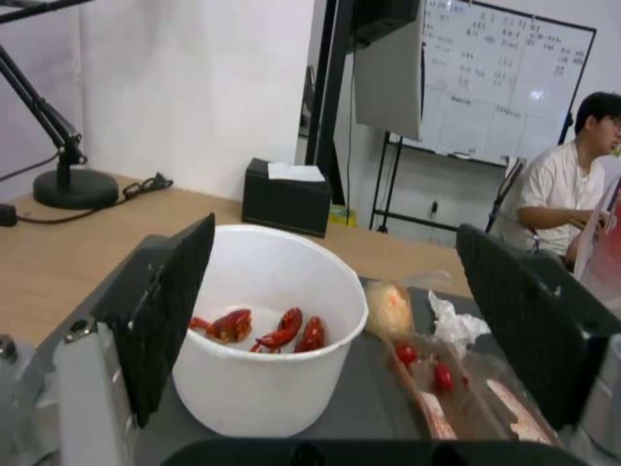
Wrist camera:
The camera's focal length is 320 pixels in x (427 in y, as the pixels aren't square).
How far off is pixel <319, 347> from whoever took this picture? Reply in plain English.
From the lens, pixel <319, 347> is about 1.2 feet away.

How far off is pixel <402, 173> from whoever took this picture? Reply in plain English.
From the lens, pixel <402, 173> is about 9.5 feet away.

How far off is pixel <468, 47> from whoever took this picture? Reply in plain English.
From the lens, pixel <468, 47> is about 8.1 feet away.

How far off is pixel <25, 203> from whoever took this picture? Reply in plain English.
From the lens, pixel <25, 203> is about 1.8 feet away.

